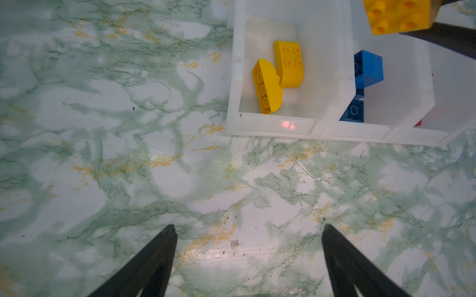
In this photo, which way should my eyes move to go from the yellow brick at (394,15) to the yellow lego at (290,70), right or left?
a: right b: left
b
Suppose someone exchanges the positions of the yellow lego at (290,70) and the yellow brick at (394,15); where would the yellow brick at (394,15) sit relative to the yellow lego at (290,70) in the photo, left or right?
a: right b: left
b
